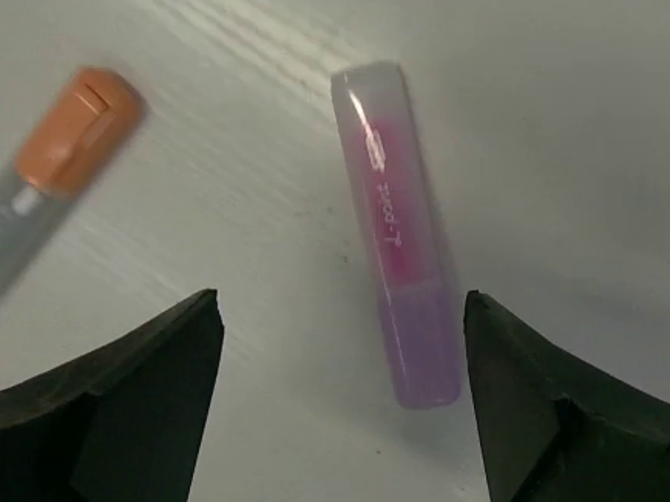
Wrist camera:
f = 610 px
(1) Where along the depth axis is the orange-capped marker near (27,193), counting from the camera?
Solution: 23 centimeters.
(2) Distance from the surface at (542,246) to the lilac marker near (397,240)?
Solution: 5 centimeters.
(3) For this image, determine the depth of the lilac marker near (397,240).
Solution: 21 centimeters.
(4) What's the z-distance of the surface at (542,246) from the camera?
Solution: 21 centimeters.
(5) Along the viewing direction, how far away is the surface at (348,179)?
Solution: 22 centimeters.
